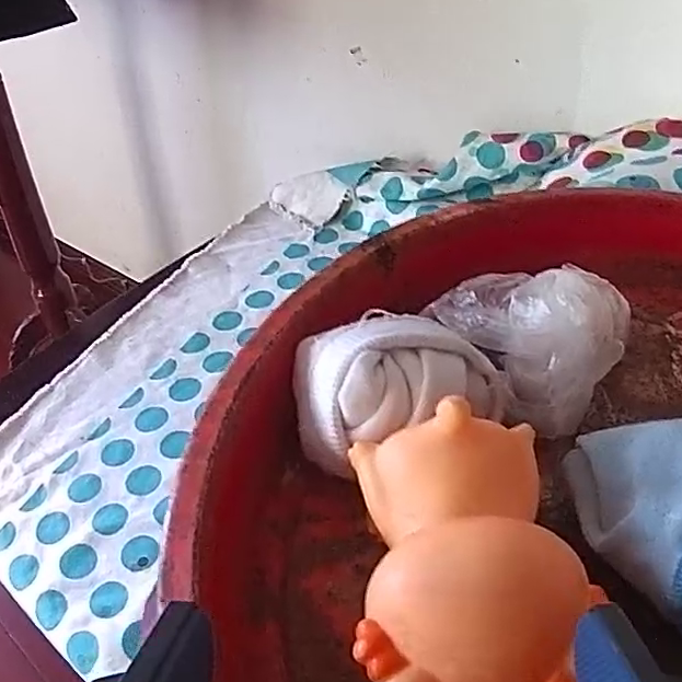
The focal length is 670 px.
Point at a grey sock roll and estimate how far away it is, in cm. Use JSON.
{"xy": [382, 386], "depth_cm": 17.5}
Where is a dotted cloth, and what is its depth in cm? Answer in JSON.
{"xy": [97, 463], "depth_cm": 41.3}
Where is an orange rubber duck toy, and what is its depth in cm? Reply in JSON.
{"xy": [470, 551], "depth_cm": 14.1}
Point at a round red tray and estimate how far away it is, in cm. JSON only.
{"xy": [229, 441], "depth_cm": 17.8}
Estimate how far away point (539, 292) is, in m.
0.199
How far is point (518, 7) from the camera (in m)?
0.457
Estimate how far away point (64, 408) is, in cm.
44.9
